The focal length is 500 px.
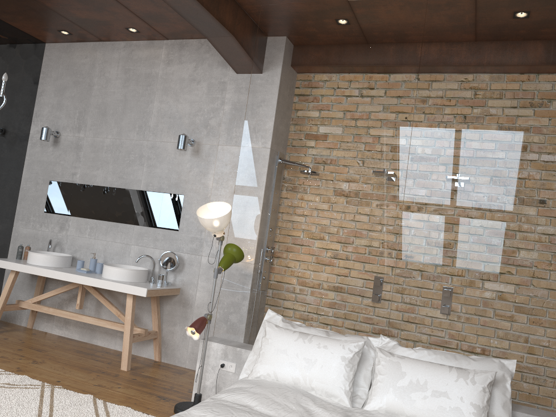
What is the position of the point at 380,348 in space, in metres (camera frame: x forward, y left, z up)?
(3.29, -0.67, -0.91)

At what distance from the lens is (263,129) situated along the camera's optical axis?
4.24 m

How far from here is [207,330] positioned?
3808 mm

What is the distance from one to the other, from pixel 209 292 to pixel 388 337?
6.43ft

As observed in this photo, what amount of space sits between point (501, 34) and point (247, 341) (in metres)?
3.01

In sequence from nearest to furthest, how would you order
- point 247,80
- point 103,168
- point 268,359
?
1. point 268,359
2. point 247,80
3. point 103,168

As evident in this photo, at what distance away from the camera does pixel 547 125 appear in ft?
11.3

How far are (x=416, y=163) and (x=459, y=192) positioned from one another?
1.24ft

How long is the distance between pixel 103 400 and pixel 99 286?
1300mm

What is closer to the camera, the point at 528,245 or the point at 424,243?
the point at 528,245

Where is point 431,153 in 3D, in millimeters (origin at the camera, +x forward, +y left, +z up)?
(3711, -1136, 409)

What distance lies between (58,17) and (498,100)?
14.5 ft

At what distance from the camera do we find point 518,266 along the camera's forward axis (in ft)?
11.2

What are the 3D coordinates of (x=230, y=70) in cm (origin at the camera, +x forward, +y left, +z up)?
(516, 48, 141)

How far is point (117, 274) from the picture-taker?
482 cm

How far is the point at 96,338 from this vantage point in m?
5.38

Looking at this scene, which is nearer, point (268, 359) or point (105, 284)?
point (268, 359)

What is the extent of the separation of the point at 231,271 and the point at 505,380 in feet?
7.08

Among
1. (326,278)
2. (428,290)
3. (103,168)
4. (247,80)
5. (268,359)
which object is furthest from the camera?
(103,168)

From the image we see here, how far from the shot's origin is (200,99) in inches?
207

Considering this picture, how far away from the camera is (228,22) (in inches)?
169

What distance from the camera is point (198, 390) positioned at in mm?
3778
